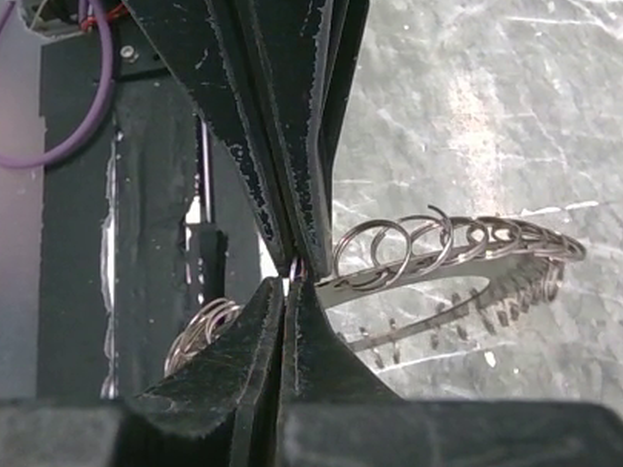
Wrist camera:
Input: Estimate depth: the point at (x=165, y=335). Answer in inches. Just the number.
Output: 15.4
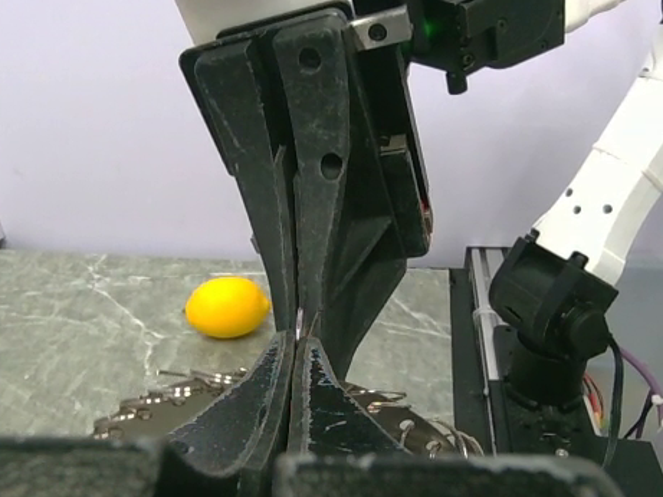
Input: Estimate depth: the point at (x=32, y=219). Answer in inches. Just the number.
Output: 33.8
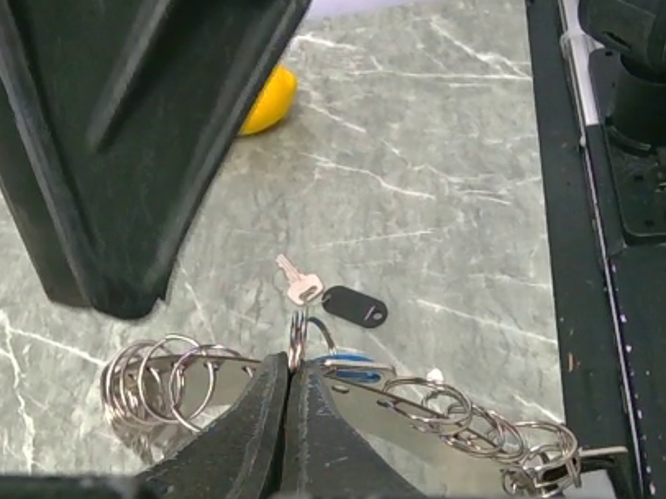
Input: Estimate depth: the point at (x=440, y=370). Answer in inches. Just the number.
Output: 15.4
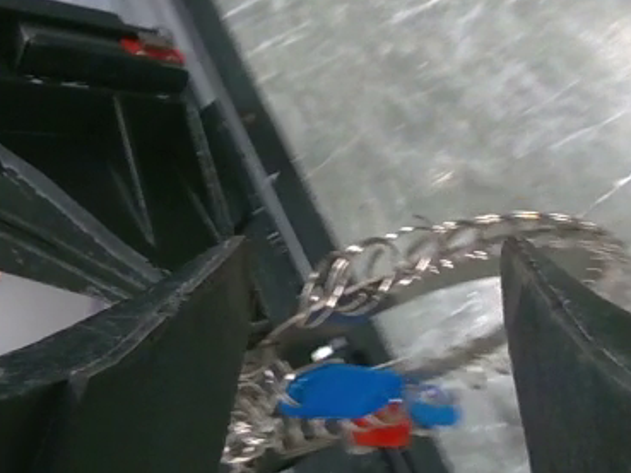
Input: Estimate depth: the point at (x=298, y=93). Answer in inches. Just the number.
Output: 19.9
